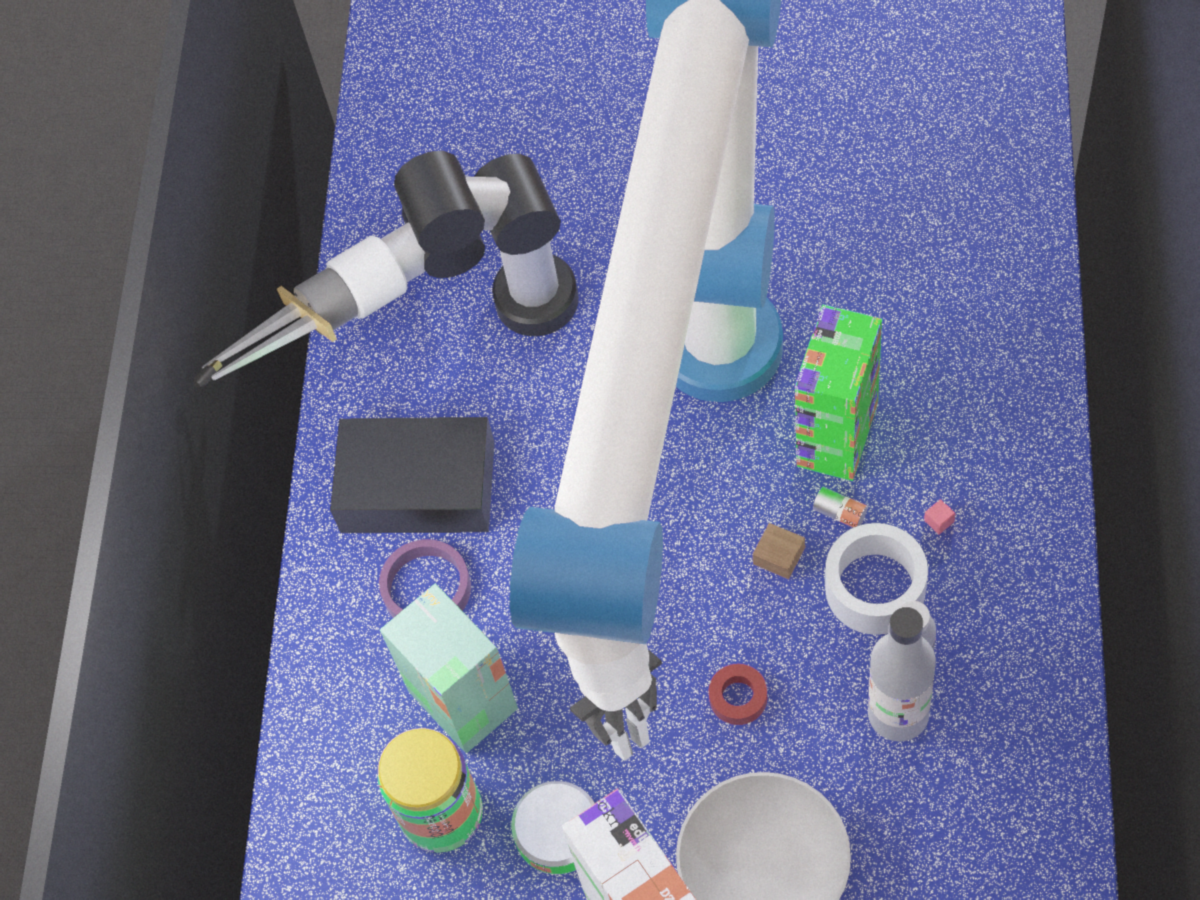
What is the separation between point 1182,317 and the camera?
215.2 centimetres

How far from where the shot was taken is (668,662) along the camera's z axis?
7.301 feet

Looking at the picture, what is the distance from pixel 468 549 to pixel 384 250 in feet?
1.086

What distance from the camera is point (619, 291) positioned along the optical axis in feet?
6.220

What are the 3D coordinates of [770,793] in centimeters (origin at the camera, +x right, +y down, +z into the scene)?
(16.5, 33.2, 213.1)

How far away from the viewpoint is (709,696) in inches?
86.00

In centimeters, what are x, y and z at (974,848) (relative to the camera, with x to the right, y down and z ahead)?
(35.8, 38.1, 211.0)

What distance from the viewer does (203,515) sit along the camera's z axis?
7.880 ft

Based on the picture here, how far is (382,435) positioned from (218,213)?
0.353m

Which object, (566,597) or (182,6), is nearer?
(566,597)

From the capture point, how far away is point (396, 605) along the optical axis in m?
2.254

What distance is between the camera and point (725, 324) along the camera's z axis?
89.15 inches

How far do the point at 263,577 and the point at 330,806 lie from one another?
531mm

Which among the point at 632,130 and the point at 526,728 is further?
the point at 632,130

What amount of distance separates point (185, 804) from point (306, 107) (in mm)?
987

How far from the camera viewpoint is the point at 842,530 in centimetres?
227.5

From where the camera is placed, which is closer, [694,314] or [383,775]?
[383,775]
